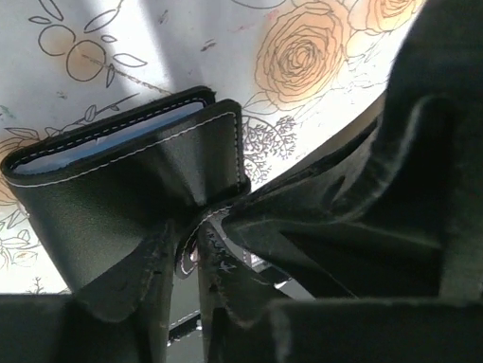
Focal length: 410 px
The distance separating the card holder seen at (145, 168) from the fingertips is 1.2 inches.
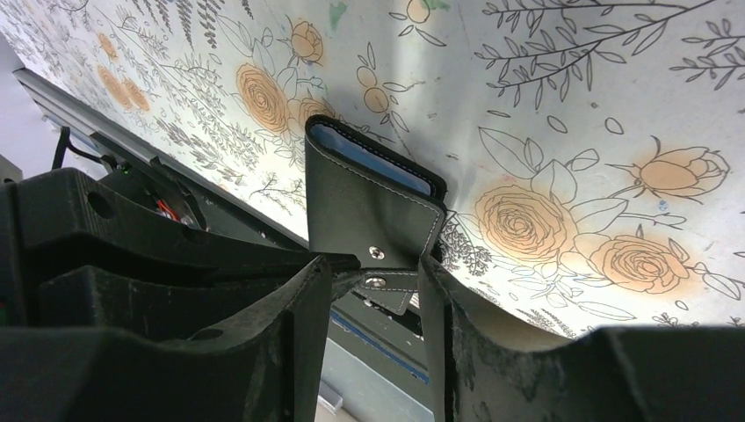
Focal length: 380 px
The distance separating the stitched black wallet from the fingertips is 1.3 inches.
